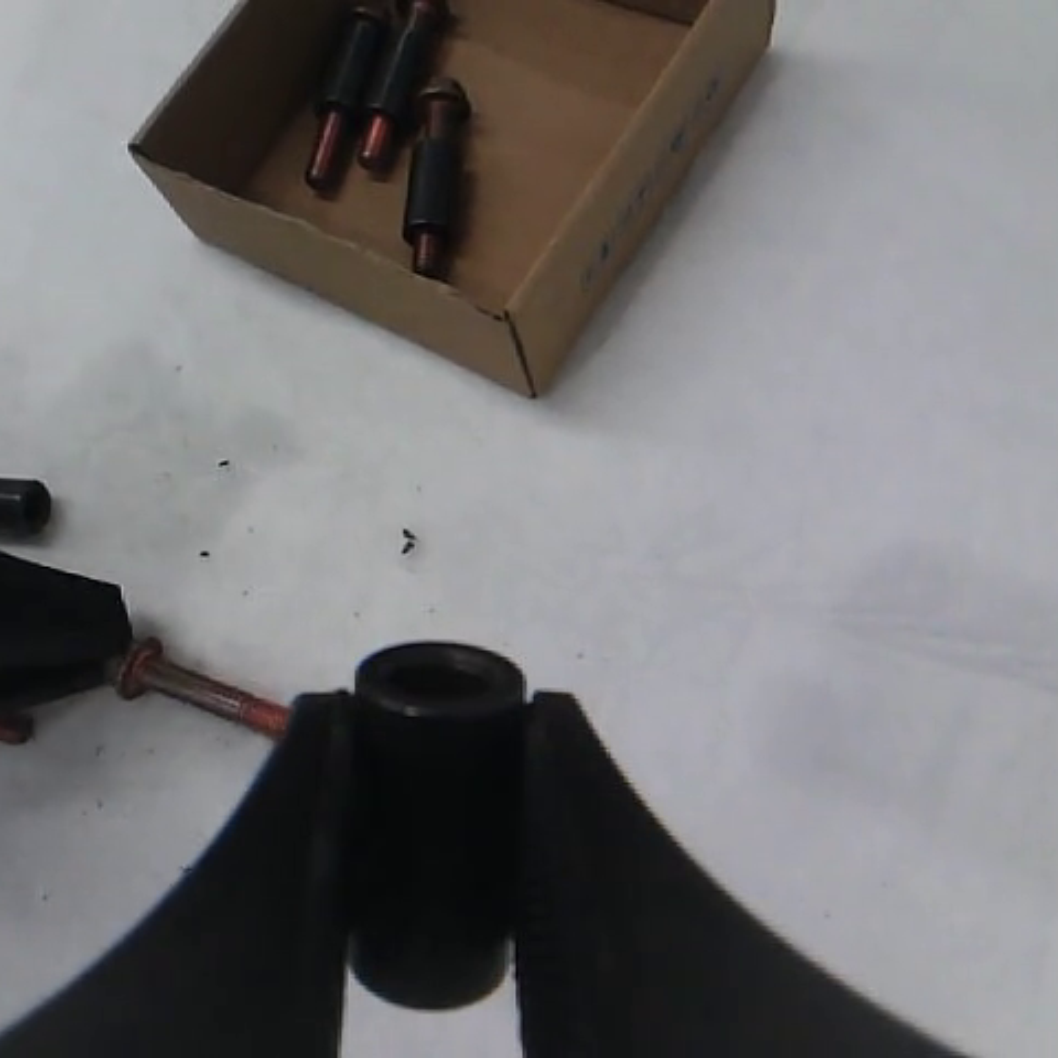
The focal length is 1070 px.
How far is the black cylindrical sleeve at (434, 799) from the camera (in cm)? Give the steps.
Physical size ~ 3.7 cm
Edges: (424, 1010), (443, 643)
Size in pixels = sqrt((443 - 424)**2 + (1010 - 643)**2) = 367 px
Distance = focal length * physical size / size in pixels = 1070 * 3.7 / 367 = 10.8 cm
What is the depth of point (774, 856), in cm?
28.3
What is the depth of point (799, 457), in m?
0.321
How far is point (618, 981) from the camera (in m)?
0.065
